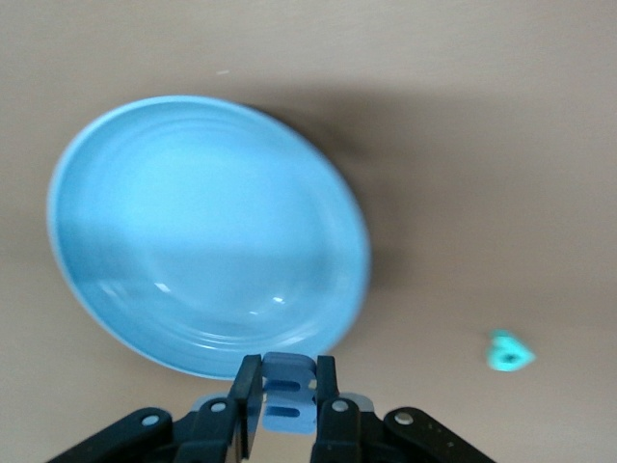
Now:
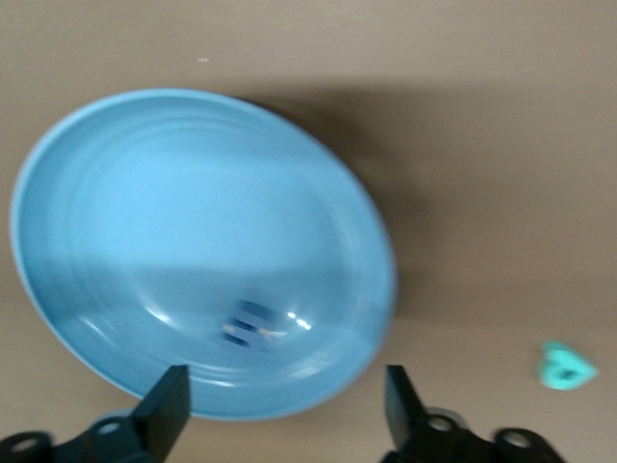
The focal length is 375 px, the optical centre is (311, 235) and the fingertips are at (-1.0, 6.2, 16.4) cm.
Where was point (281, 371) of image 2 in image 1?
[270, 341]
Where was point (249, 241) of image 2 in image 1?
[248, 227]
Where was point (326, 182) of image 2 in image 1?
[316, 180]
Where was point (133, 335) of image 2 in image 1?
[144, 303]
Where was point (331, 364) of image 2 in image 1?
[312, 335]
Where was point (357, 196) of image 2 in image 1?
[342, 193]
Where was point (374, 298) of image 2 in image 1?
[351, 282]
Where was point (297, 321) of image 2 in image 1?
[286, 299]
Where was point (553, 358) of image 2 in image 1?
[499, 343]
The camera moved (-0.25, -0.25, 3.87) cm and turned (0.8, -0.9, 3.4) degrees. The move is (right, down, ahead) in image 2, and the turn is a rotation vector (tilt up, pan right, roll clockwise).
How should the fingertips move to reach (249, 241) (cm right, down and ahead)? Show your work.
Match in image 1: (248, 227)
Lens distortion: small
With the camera's turn undone = (248, 227) rotated by (-0.8, 0.9, -3.4) degrees = (254, 236)
Parallax in x = 254 - 249 = 5 px, too small to triangulate
Depth by eye ≈ 20.4 cm
Right of the camera = (x - centre x) * depth / focal length = (249 - 311) * 20.4 / 375 = -3.4 cm
Down from the camera = (y - centre y) * depth / focal length = (241 - 235) * 20.4 / 375 = 0.3 cm
Offset = (right, down, depth) - fingertips = (-3.4, 0.3, 20.4) - (-1.0, 6.2, 16.4) = (-2.4, -5.9, 4.0) cm
Between the fingers? no
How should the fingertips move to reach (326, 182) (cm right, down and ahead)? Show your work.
Match in image 1: (316, 180)
Lens distortion: small
With the camera's turn undone = (316, 180) rotated by (-0.8, 0.9, -3.4) degrees = (319, 185)
Parallax in x = 319 - 326 = -7 px, too small to triangulate
Depth by eye ≈ 17.6 cm
Right of the camera = (x - centre x) * depth / focal length = (326 - 311) * 17.6 / 375 = 0.7 cm
Down from the camera = (y - centre y) * depth / focal length = (182 - 235) * 17.6 / 375 = -2.5 cm
Offset = (right, down, depth) - fingertips = (0.7, -2.5, 17.6) - (-1.0, 6.2, 16.4) = (1.7, -8.7, 1.2) cm
Between the fingers? no
